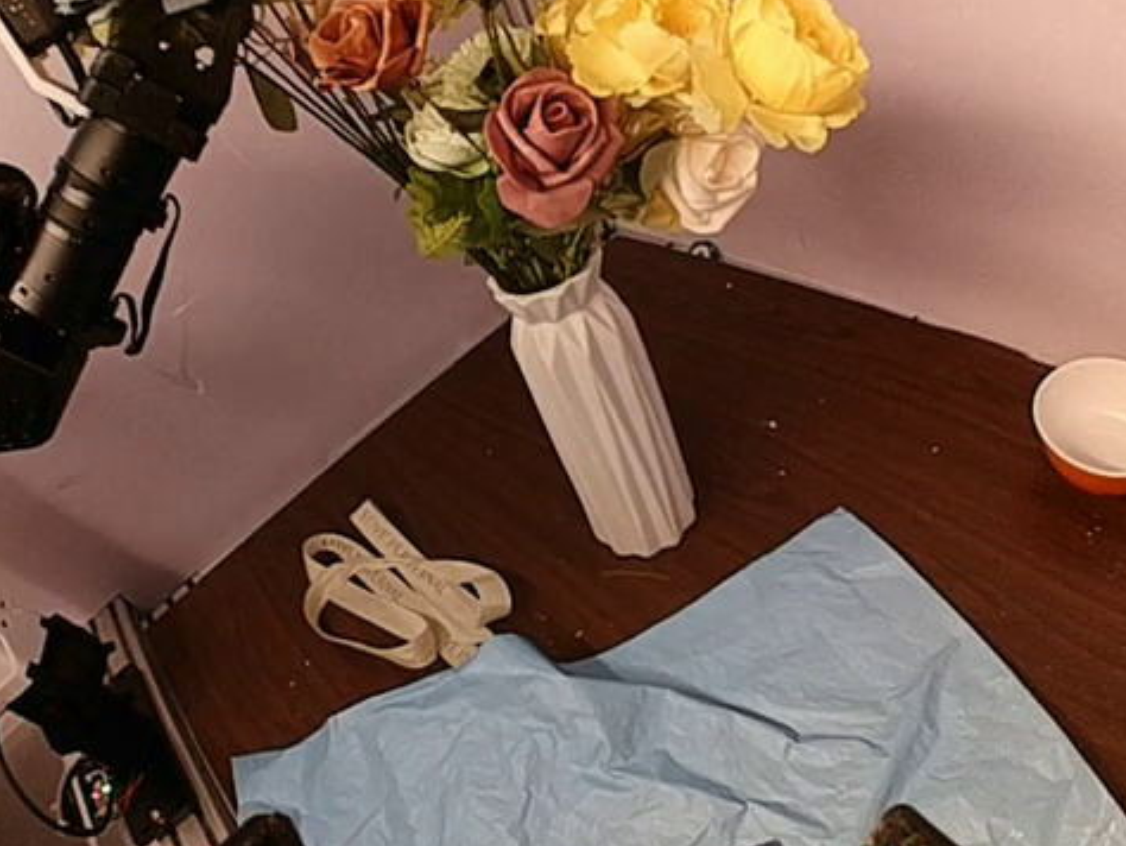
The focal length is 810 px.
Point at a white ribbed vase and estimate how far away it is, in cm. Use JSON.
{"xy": [604, 426], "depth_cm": 50.8}
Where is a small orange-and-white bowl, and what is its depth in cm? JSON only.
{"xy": [1108, 426], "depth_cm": 50.3}
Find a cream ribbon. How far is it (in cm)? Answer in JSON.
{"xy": [402, 583], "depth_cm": 65.3}
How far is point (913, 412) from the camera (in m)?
0.61
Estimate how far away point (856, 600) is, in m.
0.51
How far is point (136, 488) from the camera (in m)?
0.76
